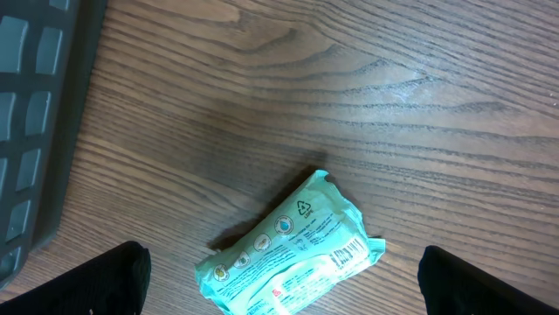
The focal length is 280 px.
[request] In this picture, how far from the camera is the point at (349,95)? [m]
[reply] 0.195 metres.
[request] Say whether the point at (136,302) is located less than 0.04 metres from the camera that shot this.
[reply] No.
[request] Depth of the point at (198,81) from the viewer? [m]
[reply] Maybe 0.203 metres.
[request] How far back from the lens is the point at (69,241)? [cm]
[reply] It's about 24.2 centimetres away.
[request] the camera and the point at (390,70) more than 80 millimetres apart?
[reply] Yes.
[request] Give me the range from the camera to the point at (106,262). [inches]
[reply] I'd say 3.0 inches.
